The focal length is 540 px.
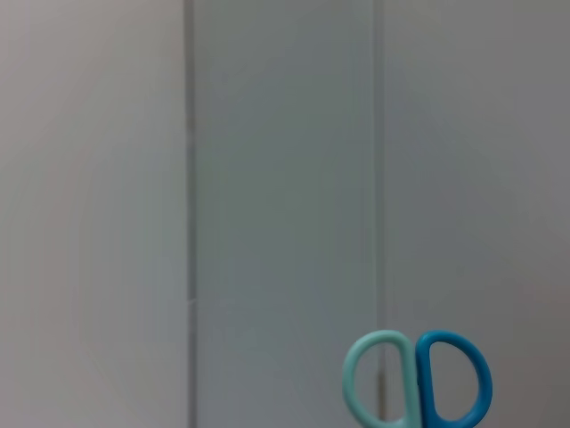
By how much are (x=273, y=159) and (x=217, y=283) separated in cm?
21.1

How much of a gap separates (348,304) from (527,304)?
175 mm

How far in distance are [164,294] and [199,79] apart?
30.2 centimetres

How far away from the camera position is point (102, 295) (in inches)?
28.03

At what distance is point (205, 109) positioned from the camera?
731mm

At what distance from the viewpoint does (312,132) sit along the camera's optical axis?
1.722 feet

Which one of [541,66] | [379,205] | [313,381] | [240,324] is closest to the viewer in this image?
[541,66]

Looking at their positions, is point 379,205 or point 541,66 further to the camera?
point 379,205

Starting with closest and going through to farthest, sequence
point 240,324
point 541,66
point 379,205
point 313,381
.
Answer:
1. point 541,66
2. point 379,205
3. point 313,381
4. point 240,324

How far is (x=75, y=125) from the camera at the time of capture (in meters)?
0.684

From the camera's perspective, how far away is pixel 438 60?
1.290 feet

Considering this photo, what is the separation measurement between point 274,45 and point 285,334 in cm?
30.9

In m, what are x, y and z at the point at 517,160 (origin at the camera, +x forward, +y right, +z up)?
(0.341, 0.142, 0.034)

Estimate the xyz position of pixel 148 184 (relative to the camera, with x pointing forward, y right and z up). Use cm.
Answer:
(73.9, -19.5, 4.3)

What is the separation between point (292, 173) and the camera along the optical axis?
0.555 metres

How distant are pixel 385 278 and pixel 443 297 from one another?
0.201 feet

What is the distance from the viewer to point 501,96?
35.1 cm

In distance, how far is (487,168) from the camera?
0.360 metres

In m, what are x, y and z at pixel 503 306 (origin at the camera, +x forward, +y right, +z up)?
(0.352, 0.138, -0.059)

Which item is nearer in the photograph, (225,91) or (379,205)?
(379,205)

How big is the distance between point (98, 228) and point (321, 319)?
0.347 meters

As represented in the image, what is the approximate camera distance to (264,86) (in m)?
0.601

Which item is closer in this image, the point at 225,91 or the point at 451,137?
the point at 451,137
